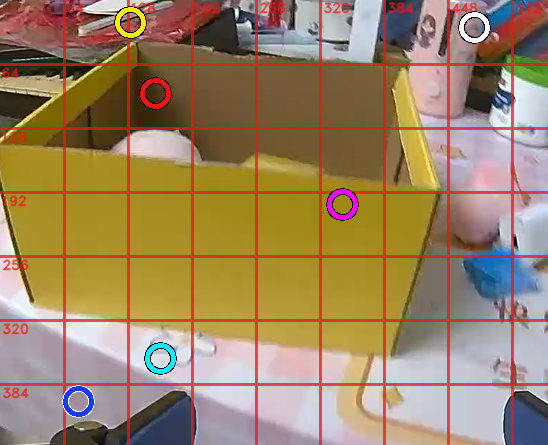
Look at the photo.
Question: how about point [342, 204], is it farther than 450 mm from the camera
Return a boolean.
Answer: false

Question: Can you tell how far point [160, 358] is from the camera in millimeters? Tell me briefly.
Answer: The depth of point [160, 358] is 292 mm.

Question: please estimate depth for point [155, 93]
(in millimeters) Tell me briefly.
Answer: From where the picture was taken, point [155, 93] is about 447 mm away.

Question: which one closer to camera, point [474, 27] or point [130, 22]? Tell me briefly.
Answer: Of point [474, 27] and point [130, 22], the shallower in depth is point [474, 27].

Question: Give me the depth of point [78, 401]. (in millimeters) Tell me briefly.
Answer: The depth of point [78, 401] is 337 mm.

